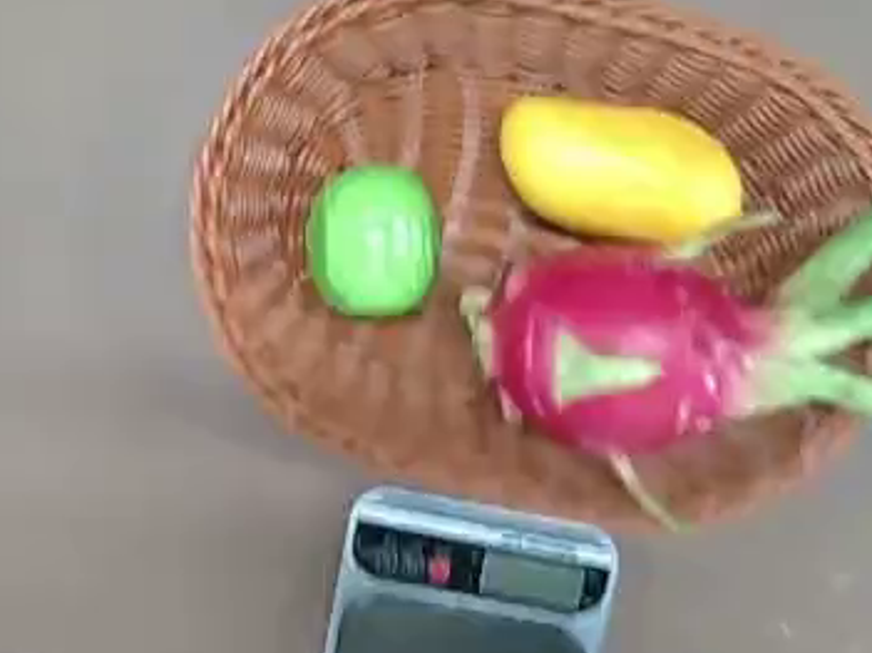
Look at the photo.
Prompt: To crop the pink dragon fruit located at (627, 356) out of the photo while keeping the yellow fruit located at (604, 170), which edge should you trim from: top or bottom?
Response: Bottom.

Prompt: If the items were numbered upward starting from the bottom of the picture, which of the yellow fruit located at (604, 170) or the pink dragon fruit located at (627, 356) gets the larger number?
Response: The yellow fruit.

